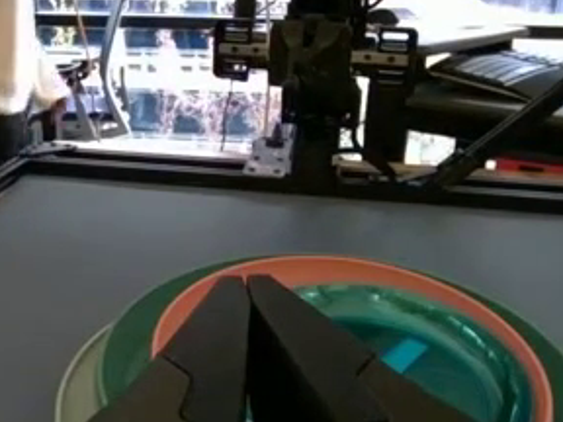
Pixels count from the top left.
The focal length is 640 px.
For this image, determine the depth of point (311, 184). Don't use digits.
Seventy-seven centimetres
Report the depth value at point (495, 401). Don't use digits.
Thirty-three centimetres
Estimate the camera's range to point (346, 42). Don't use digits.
Fifty-six centimetres
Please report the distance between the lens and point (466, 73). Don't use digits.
One hundred six centimetres
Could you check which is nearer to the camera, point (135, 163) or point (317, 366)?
Point (317, 366)
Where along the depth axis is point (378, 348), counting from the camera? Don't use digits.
Thirty-eight centimetres
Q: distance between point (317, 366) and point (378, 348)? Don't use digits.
Thirty-one centimetres
